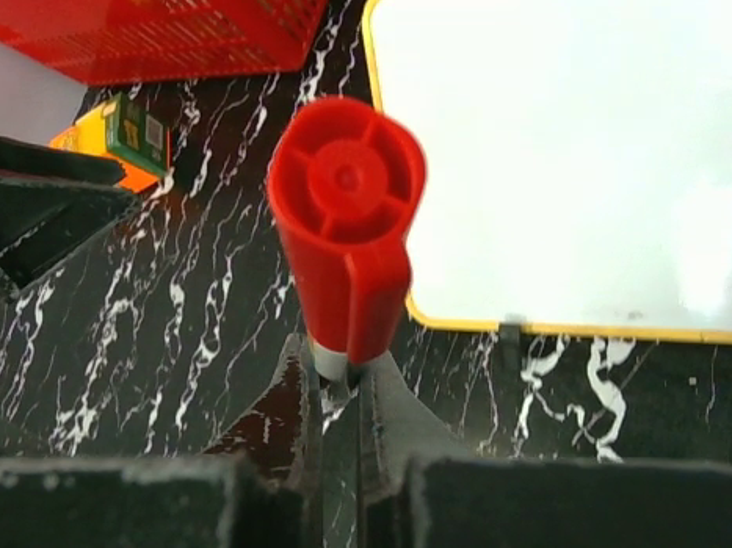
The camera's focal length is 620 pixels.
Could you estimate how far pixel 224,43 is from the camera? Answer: 56.1 cm
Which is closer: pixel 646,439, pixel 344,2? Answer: pixel 646,439
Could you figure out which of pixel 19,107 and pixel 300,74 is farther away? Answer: pixel 19,107
